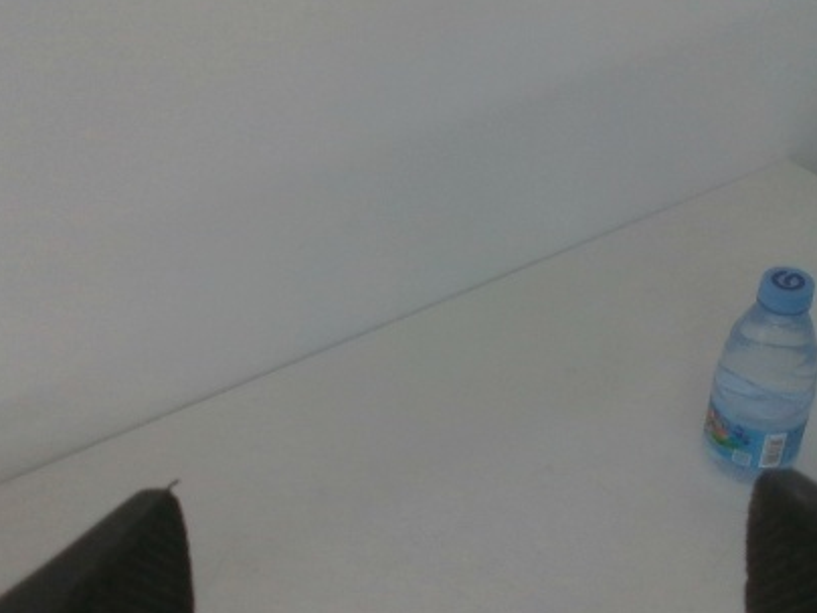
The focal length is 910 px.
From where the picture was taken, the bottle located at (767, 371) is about 564 millimetres away.
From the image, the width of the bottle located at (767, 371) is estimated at 60 millimetres.
